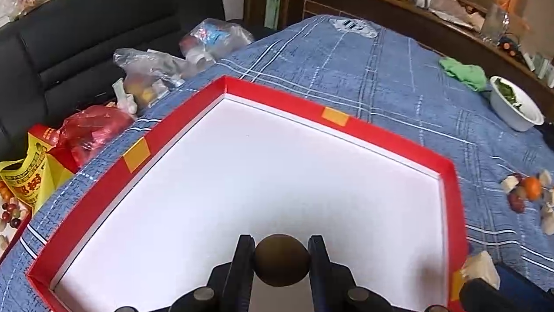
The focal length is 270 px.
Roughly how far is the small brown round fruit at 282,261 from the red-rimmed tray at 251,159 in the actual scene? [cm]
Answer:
roughly 12.8 centimetres
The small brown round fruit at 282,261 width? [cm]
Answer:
Just about 2.2 centimetres.
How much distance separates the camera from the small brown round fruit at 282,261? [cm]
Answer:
About 9.8 centimetres from the camera.
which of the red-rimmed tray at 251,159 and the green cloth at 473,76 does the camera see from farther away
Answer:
The green cloth is farther.
